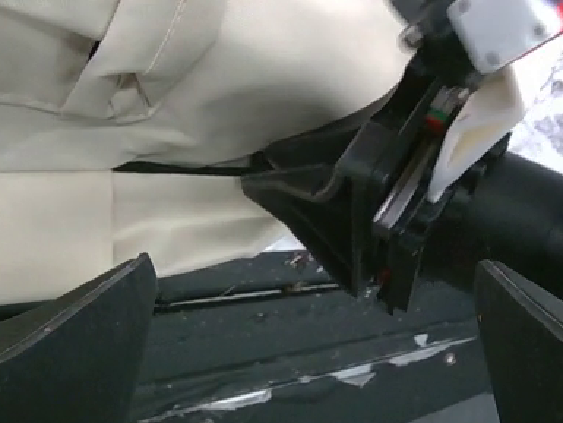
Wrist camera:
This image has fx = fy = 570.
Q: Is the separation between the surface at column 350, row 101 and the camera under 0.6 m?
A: Yes
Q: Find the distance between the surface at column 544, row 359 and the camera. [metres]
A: 0.096 m
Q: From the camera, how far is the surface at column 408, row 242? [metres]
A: 0.175 m
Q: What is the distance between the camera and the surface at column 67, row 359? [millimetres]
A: 106 mm
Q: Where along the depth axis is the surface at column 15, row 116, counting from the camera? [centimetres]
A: 22.9 cm
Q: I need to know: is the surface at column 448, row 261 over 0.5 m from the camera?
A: No
